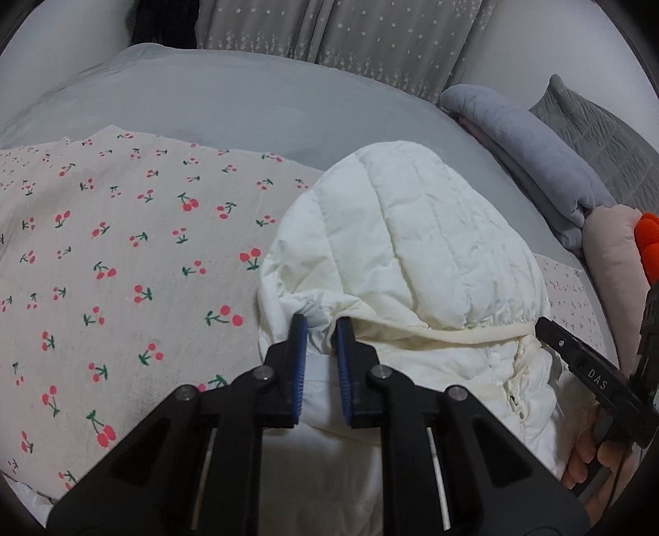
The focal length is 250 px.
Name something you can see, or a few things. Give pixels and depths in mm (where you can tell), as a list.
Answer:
- orange plush [647,240]
- pink pillow [610,264]
- cherry-print sheet [124,256]: 115 mm

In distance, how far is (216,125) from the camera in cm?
23.7

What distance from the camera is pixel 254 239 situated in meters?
0.149

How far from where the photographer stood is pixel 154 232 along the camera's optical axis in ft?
0.430

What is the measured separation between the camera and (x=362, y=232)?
137 millimetres

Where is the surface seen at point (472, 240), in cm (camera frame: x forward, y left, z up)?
(15.7, -10.9, 1.7)

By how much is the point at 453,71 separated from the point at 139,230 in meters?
2.428

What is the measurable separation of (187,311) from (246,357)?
1.46 inches

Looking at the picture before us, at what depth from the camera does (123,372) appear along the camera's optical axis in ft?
0.269

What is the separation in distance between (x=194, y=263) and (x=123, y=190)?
0.095 metres

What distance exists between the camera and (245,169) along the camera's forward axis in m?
0.188

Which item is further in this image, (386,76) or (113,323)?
(386,76)

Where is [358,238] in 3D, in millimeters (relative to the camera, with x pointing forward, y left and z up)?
(136, -21, 14)

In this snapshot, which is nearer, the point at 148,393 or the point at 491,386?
the point at 148,393

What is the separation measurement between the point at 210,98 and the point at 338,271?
343mm

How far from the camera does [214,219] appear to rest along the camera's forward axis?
0.491 ft

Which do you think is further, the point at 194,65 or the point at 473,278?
the point at 194,65

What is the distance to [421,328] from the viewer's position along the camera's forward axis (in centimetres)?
12.2
